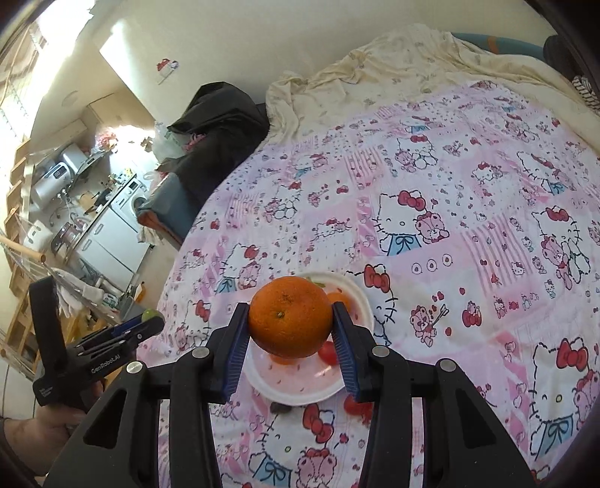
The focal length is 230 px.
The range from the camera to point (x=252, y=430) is 0.24 m.
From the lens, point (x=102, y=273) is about 1.85 m away.
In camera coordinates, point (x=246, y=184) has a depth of 0.66 m.
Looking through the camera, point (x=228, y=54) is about 1.06 m away.
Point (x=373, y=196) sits 0.40 m from the camera.
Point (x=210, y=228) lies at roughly 0.56 m from the camera.
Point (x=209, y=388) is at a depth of 0.06 m.
